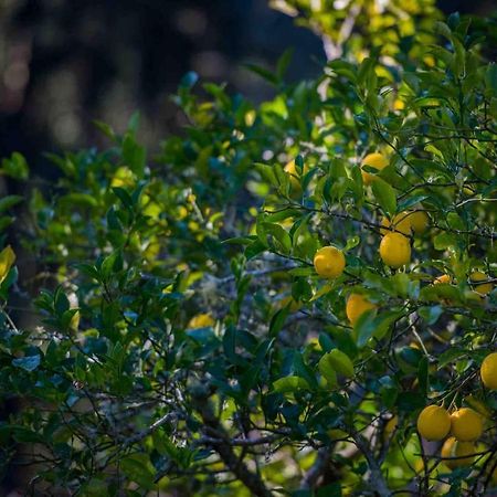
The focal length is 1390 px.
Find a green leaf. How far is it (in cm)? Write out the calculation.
Position in the image: (384, 196)
Edge pixels: (376, 178), (393, 214)
Span in pixels = √((393 - 376)² + (214 - 178)²) = 40 px
Real span ≈ 8.0 cm
Depth = focal length × real span / span in pixels = 1390 × 8.0 / 40 = 278.0 cm
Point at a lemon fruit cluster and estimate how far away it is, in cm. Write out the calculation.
Position in the image: (454, 427)
Edge pixels: (423, 409), (475, 452)
Span in pixels = √((475 - 423)² + (452 - 409)²) = 67 px
Real span ≈ 13.6 cm
Depth = focal length × real span / span in pixels = 1390 × 13.6 / 67 = 282.1 cm
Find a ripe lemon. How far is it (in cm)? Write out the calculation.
Position in the image: (394, 250)
Edge pixels: (390, 233), (400, 265)
Span in pixels = √((400 - 390)² + (265 - 233)²) = 34 px
Real span ≈ 6.5 cm
Depth = focal length × real span / span in pixels = 1390 × 6.5 / 34 = 265.7 cm
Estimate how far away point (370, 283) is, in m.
2.539
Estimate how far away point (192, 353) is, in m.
3.273
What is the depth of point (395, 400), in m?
2.938
